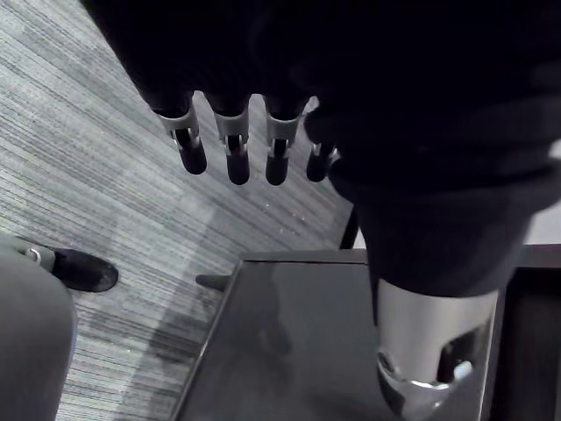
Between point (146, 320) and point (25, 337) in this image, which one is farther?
point (146, 320)

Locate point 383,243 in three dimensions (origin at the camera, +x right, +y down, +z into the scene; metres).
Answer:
(0.023, 0.006, 0.063)

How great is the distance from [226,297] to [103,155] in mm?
377

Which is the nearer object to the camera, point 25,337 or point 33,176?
point 25,337

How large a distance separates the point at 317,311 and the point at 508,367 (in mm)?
157

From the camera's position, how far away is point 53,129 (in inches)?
19.32

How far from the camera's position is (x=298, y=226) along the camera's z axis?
2.528ft

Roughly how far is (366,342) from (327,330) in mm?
45

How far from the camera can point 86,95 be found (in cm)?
52.1

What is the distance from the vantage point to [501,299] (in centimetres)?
15.6

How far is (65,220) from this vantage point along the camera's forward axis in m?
0.490

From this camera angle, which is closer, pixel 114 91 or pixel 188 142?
pixel 188 142

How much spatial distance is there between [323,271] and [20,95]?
0.616 m

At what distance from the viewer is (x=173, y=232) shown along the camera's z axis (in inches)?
22.95

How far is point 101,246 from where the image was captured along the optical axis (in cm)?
51.4

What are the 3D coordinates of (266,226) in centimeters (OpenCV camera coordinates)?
(-5.8, 2.1, 71.2)

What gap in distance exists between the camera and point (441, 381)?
98mm

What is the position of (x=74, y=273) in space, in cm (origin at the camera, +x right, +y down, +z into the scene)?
(-37.2, 9.5, 46.1)

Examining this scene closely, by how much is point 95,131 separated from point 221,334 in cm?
46.5

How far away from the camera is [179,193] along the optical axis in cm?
59.4

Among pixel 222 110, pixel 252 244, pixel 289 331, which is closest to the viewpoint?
pixel 222 110

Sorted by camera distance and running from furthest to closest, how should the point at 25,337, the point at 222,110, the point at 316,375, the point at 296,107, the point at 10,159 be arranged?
the point at 10,159 → the point at 316,375 → the point at 222,110 → the point at 296,107 → the point at 25,337

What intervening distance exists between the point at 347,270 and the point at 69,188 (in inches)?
21.08
